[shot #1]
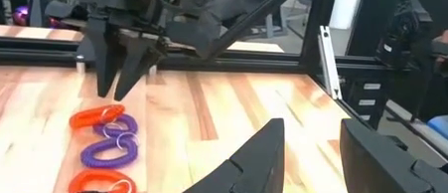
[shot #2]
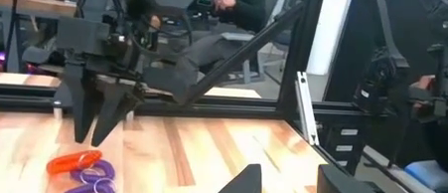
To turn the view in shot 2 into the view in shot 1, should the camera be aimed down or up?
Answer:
down
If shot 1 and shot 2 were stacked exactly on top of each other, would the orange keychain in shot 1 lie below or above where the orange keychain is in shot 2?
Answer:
above
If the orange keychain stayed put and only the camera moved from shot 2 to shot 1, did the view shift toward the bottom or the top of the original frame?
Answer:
the bottom
